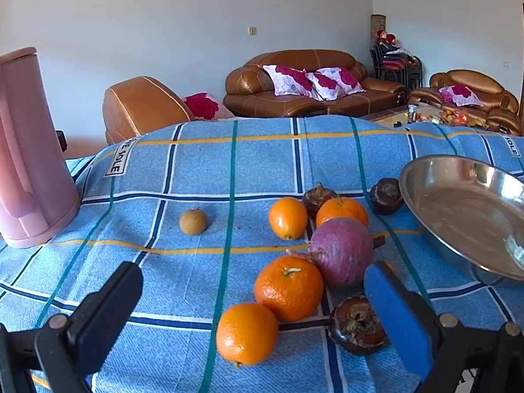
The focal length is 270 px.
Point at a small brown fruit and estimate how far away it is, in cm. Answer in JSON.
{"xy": [193, 221], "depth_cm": 25.3}
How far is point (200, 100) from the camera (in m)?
1.905
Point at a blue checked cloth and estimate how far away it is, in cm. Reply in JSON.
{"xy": [164, 385], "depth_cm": 12.5}
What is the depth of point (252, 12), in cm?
242.5
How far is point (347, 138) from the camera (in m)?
0.323
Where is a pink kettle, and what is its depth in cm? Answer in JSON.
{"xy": [45, 193], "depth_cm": 25.2}
